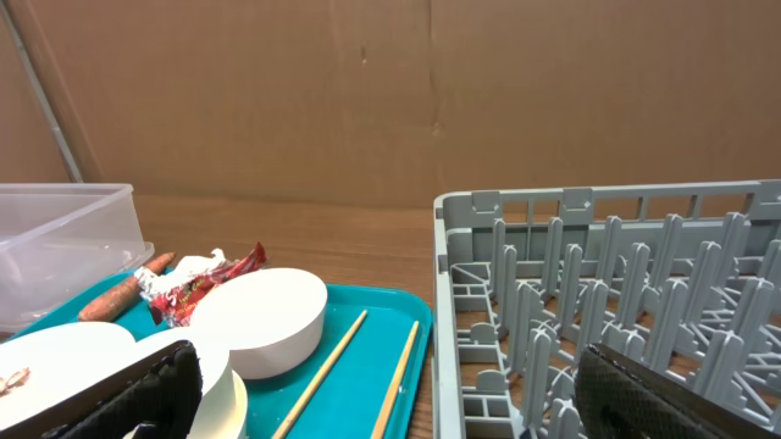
- To keep clear of the red shiny snack wrapper, which way should the gripper head, right or left, from the camera's view?
- Right
- Suppose the image is cut in two down the middle and only the right piece is saved. Is the red shiny snack wrapper in the saved piece?
- No
